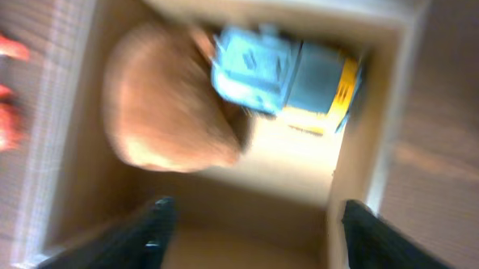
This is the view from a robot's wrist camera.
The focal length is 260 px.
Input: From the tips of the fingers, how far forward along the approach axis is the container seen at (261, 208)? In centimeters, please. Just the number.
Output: 11.5
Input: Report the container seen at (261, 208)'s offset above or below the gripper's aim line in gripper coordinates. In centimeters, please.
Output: 10.1 down
